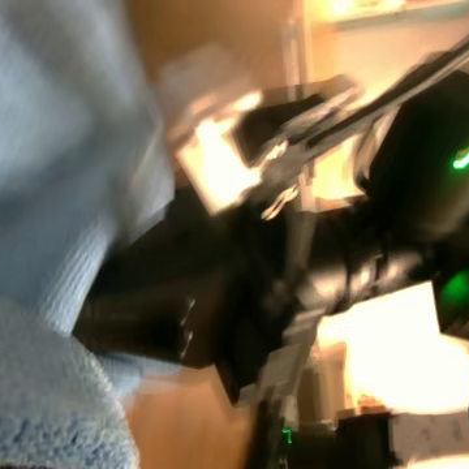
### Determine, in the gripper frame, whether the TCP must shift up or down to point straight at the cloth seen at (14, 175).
Up.

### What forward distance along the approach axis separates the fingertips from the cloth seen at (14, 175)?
Approximately 8.8 cm.

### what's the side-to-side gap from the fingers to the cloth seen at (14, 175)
10.2 cm to the left.

